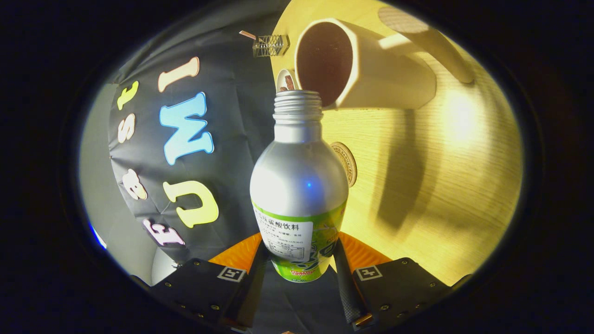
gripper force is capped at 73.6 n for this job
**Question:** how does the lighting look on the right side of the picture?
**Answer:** bright and yellowish, with a glare spot

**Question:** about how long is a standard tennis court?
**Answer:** about 23.8 metres, or 78 feet

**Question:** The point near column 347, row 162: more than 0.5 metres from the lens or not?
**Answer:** No

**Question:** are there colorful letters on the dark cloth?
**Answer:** yes, there are several colorful letters on it.

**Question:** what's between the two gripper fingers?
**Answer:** a silver metal bottle with a green label is between them.

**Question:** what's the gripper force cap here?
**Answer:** the gripper force is capped at 73.6 n.

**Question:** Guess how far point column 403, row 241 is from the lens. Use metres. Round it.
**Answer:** That's 0.19 metres.

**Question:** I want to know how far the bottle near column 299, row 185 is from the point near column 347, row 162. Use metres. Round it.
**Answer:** approx 0.23 metres

